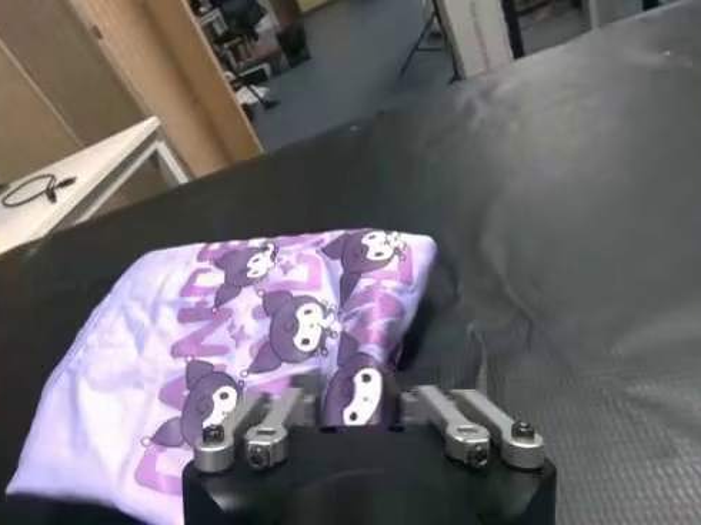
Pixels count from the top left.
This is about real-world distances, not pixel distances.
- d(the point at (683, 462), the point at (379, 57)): 4055 mm.
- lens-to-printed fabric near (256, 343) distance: 249 mm.
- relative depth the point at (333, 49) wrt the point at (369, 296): 4465 mm.
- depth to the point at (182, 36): 2023 mm.
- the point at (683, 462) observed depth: 169 mm.
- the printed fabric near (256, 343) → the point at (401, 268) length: 87 mm.
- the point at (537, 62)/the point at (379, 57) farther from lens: The point at (379, 57).
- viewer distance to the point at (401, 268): 243 mm.
